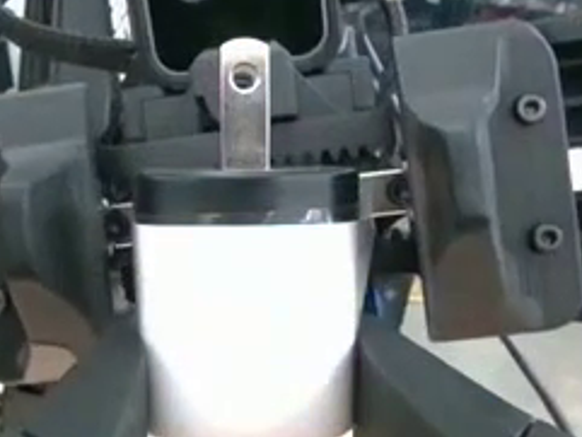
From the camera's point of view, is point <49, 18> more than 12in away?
yes
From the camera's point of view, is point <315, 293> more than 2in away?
yes
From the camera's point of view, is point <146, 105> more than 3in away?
yes
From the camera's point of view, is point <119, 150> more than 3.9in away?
yes
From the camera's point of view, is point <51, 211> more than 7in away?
no
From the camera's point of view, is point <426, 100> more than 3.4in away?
yes
